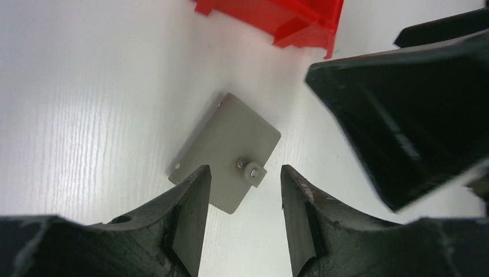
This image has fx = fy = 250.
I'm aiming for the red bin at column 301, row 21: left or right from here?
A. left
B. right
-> B. right
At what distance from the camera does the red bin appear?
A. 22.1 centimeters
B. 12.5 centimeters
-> A. 22.1 centimeters
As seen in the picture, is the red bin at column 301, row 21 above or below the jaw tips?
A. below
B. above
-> B. above
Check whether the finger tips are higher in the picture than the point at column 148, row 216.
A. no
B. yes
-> B. yes
